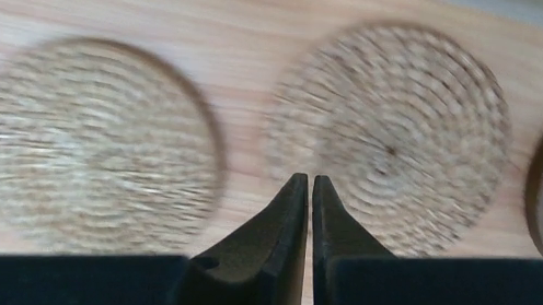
How far should the end effector advance along its axis to be level with the tan woven coaster at (389, 110) (inches)? About 1.6 in.
Which way, and how far, should the hand shift sideways to be centered on the tan woven coaster at (389, 110) (inches)? 1.3 in to the right.
